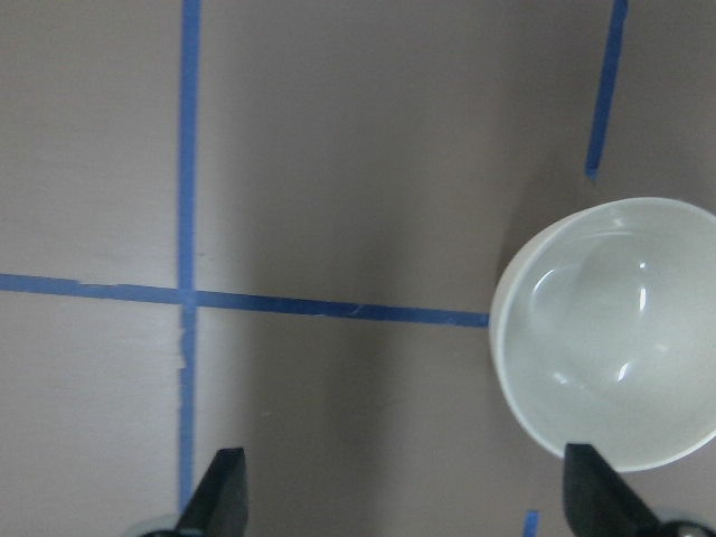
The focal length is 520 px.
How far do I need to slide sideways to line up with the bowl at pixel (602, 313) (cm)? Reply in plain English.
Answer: Seen from the wrist camera, the bowl is offset from the fingertips by 15.8 centimeters right.
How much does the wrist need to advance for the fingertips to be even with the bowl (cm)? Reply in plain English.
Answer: The remaining forward travel before the fingers are even with the bowl is 21.4 centimeters.
